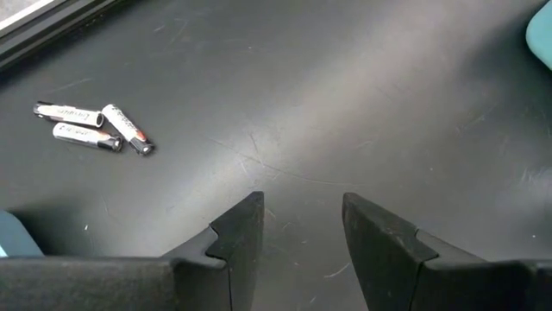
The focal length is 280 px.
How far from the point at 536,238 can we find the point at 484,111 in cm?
14.0

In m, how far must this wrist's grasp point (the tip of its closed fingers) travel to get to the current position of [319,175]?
0.165

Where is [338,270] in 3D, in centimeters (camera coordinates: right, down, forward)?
(5.5, 10.2, 25.5)

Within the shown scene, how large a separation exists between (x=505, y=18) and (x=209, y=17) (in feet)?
1.174

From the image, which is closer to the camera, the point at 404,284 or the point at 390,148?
the point at 404,284

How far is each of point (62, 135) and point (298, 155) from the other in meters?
0.212

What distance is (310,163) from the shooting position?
273 mm

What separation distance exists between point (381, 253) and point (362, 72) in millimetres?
264

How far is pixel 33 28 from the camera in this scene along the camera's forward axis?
0.258 meters

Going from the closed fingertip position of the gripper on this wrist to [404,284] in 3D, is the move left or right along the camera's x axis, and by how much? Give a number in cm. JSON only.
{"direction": "right", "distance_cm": 1.9}

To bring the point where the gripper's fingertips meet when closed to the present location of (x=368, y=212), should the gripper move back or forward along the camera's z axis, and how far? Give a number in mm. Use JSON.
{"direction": "back", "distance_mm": 24}

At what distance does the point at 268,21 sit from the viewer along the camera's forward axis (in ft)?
0.996

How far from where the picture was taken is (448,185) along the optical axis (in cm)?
28.5

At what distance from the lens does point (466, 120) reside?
303mm

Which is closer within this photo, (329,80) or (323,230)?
(323,230)

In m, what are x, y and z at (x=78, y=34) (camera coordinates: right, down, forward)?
(-0.200, -0.124, 0.275)

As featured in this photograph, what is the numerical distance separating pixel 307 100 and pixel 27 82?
268mm

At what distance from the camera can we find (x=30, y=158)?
0.806 feet

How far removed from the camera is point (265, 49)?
0.295 metres

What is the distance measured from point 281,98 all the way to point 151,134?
0.131 meters

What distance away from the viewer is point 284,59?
29.5 cm

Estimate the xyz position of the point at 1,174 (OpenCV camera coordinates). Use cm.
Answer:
(-24.1, 1.4, 24.0)

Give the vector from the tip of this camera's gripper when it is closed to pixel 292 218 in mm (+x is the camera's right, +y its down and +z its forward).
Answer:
(3, 36, 151)

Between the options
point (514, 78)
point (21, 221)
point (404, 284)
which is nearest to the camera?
point (404, 284)

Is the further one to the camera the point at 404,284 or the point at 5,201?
the point at 5,201

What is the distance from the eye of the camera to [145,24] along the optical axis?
0.938 feet

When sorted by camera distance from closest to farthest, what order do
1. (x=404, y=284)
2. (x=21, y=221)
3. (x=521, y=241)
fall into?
(x=404, y=284) → (x=21, y=221) → (x=521, y=241)
